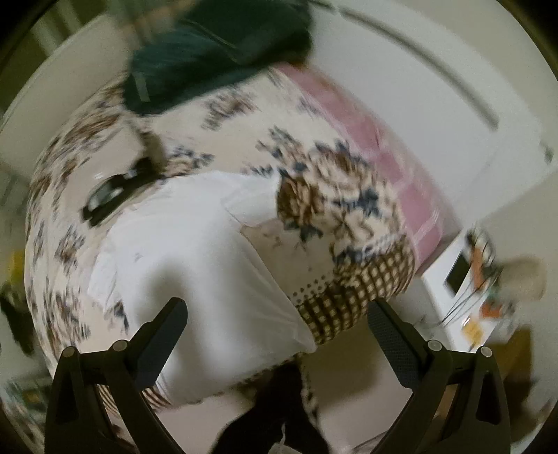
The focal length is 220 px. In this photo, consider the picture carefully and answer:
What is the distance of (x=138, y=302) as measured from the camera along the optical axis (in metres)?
0.364

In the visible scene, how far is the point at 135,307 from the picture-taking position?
0.361 metres

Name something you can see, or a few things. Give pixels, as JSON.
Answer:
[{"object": "white bedside cabinet", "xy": [467, 279]}, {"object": "white headboard", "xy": [419, 91]}]

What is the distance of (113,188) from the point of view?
17.72 inches

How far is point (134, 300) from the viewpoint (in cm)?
36.5
